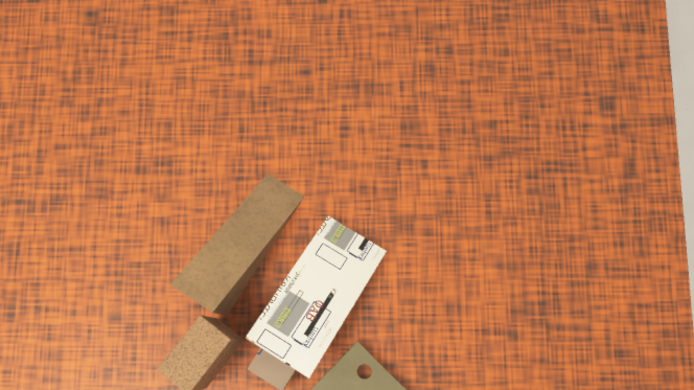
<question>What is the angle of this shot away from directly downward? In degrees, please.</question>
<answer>About 13 deg</answer>
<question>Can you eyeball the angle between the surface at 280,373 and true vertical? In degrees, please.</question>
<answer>About 90 deg</answer>
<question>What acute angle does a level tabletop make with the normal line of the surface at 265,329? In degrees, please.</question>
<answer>About 71 deg</answer>
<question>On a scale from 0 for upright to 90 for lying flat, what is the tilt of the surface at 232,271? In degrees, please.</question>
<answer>About 61 deg</answer>
